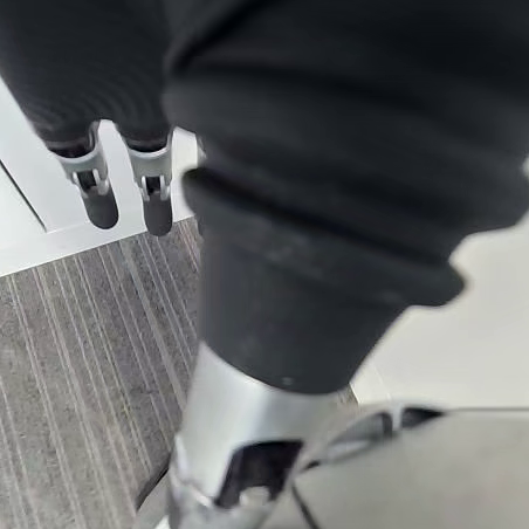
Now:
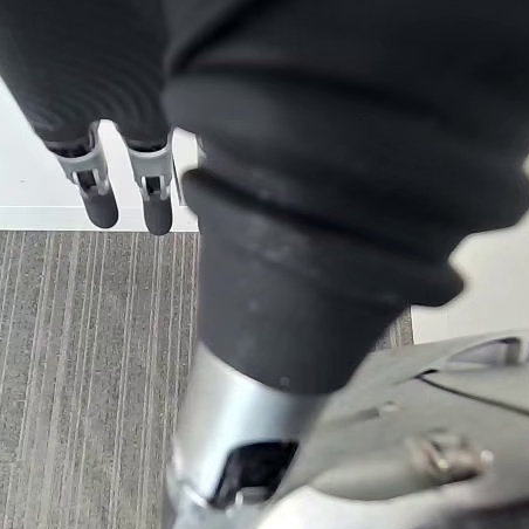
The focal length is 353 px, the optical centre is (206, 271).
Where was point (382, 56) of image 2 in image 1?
on the gripper
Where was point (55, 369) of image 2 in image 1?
out of view
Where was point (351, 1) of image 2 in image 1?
on the gripper
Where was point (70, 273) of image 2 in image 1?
out of view
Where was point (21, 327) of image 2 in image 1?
out of view
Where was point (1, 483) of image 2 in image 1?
out of view
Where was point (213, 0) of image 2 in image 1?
on the gripper
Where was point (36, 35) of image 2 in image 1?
on the gripper
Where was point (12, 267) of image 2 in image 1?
out of view
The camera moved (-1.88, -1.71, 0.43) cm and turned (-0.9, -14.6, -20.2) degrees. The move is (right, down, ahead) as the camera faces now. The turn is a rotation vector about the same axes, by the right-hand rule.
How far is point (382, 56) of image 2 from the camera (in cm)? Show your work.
Match in image 1: it moves with the camera, so can't triangulate
Estimated depth ≈ 4.8 cm
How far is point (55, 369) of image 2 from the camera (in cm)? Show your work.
Match in image 1: out of view, so can't triangulate
Estimated depth ≈ 57.9 cm
